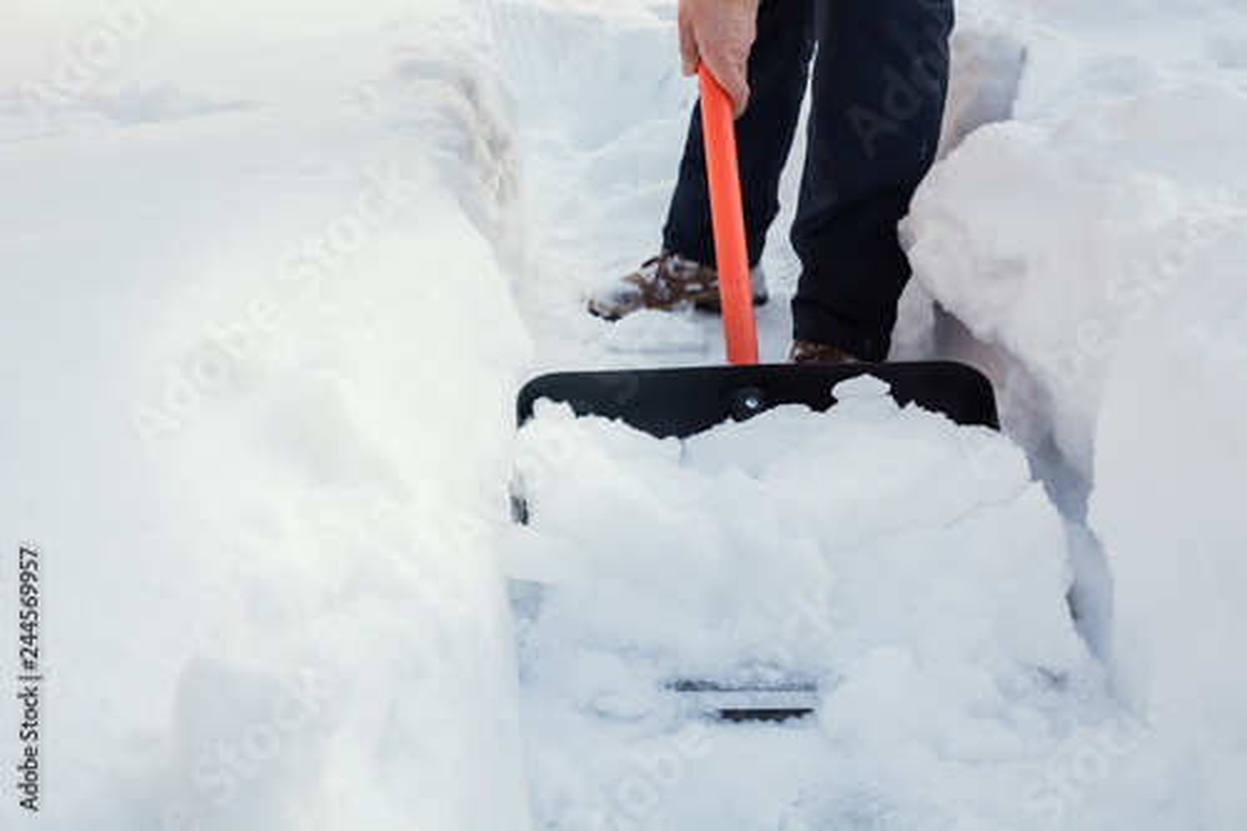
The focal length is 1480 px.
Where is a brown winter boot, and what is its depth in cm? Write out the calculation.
Pixel: (667, 288)
Endpoints: (589, 298), (764, 278)
Span in the image = sqrt((764 - 589)^2 + (298 - 278)^2) = 176 px
True span ≈ 22.7 cm
Depth = focal length * true span / span in the image = 1480 * 22.7 / 176 = 190.9 cm
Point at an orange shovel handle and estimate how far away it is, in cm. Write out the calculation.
Pixel: (729, 223)
Endpoints: (704, 66), (744, 363)
Span in the image = sqrt((744 - 704)^2 + (363 - 66)^2) = 300 px
True span ≈ 31.8 cm
Depth = focal length * true span / span in the image = 1480 * 31.8 / 300 = 156.9 cm
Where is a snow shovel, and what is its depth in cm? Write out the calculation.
Pixel: (744, 383)
Endpoints: (704, 68), (774, 717)
Span in the image = sqrt((774 - 704)^2 + (717 - 68)^2) = 653 px
True span ≈ 65.0 cm
Depth = focal length * true span / span in the image = 1480 * 65.0 / 653 = 147.3 cm
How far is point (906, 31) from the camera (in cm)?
157.3
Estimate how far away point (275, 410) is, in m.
1.089
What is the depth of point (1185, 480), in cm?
112.7
